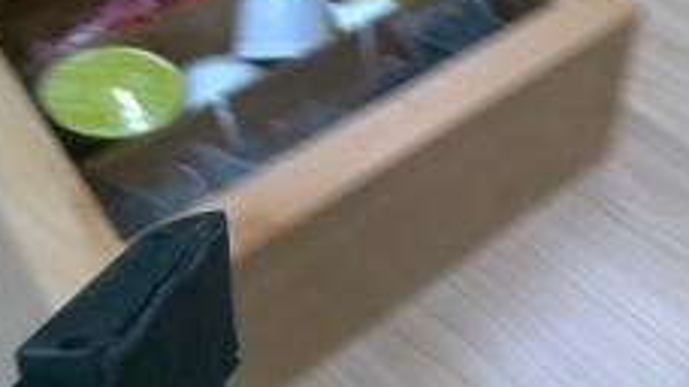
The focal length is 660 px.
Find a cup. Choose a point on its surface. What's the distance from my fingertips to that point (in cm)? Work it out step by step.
Where the fingertips would meet: at (477, 234), depth ~ 11.2 cm
Cup: at (282, 7), depth ~ 29.0 cm
Ahead = object depth - fingertip depth = 29.0 - 11.2 = 17.8 cm
Right of the fingertips ~ -7.2 cm
Down from the fingertips ~ -9.0 cm
Distance = sqrt(ahead**2 + right**2 + down**2) = sqrt(17.8**2 + (-7.2)**2 + (-9.0)**2) = 21.2 cm
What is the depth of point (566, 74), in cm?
25.0
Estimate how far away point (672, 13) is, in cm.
39.4
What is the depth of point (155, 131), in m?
0.242
